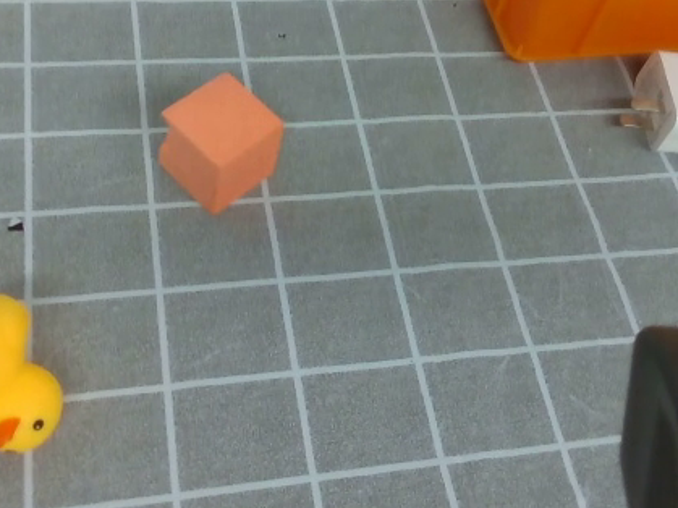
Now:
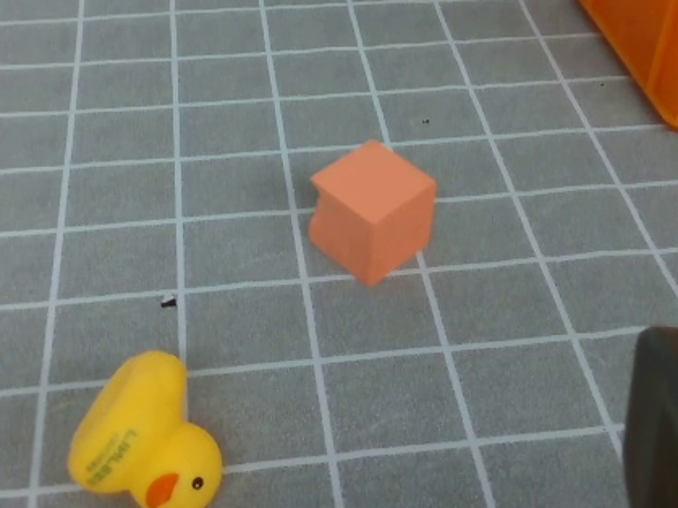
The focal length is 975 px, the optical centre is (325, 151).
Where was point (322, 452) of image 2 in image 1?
[159, 381]
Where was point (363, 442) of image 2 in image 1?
[197, 372]
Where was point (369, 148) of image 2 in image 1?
[222, 82]
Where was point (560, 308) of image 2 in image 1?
[388, 242]
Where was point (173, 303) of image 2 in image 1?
[20, 227]
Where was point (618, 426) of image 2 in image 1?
[424, 358]
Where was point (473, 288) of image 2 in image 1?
[311, 220]
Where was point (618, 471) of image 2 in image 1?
[419, 401]
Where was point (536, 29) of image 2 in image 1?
out of view
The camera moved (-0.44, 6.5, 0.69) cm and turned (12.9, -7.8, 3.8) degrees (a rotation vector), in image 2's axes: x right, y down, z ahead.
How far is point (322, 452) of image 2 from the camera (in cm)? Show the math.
In image 1: (159, 381)
Lens distortion: small
With the camera's turn undone = (159, 381) rotated by (-12.9, 7.8, -3.8) degrees = (310, 632)
Parallax in y = 632 - 452 = 180 px
Pixels from centre = 632 - 151 = 481 px
Depth = (focal length * move down - pixels from centre * move ahead) / parallax = (975 * 6.5 - 481 * 0.69) / 180 = (6337.5 - 331.89) / 180 = 6005.61 / 180 = 33.4 cm
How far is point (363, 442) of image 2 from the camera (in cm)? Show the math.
In image 1: (197, 372)
Lens distortion: small
With the camera's turn undone = (197, 372) rotated by (-12.9, 7.8, -3.8) degrees = (350, 621)
Parallax in y = 621 - 442 = 179 px
Pixels from centre = 621 - 151 = 470 px
Depth = (focal length * move down - pixels from centre * move ahead) / parallax = (975 * 6.5 - 470 * 0.69) / 179 = (6337.5 - 324.3) / 179 = 6013.2 / 179 = 33.6 cm
